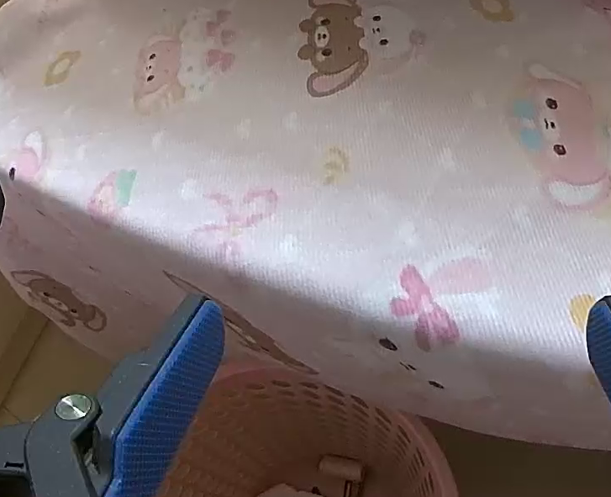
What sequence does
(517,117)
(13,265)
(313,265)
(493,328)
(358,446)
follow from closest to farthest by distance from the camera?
(493,328)
(313,265)
(517,117)
(13,265)
(358,446)

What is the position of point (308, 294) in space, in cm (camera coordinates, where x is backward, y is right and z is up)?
(-17.7, 0.1, -1.6)

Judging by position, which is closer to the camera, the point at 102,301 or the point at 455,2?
the point at 455,2

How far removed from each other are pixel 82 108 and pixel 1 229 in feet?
0.51

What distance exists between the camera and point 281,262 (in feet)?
0.60

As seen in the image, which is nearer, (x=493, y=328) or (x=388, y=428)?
(x=493, y=328)

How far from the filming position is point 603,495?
44.5cm

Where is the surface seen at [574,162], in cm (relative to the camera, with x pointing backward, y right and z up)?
(-18.4, 10.7, 3.2)

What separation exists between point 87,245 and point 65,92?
98mm

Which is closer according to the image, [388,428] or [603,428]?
[603,428]

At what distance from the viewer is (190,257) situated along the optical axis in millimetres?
196

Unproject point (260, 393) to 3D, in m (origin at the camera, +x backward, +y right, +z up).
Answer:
(-0.416, -0.039, -0.119)

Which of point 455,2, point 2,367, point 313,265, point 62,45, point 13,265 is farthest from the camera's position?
point 2,367

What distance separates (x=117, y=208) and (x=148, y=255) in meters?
0.02

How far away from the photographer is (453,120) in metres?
0.21

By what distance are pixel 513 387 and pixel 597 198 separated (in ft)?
0.26

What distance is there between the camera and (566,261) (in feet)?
0.53

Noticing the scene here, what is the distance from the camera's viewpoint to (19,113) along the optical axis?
0.889ft

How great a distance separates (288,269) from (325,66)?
0.376 feet

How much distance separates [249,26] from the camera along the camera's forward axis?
0.28m

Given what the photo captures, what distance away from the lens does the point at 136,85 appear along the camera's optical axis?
0.26 m

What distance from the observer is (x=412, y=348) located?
0.17 metres

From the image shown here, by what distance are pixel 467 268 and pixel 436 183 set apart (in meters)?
0.04
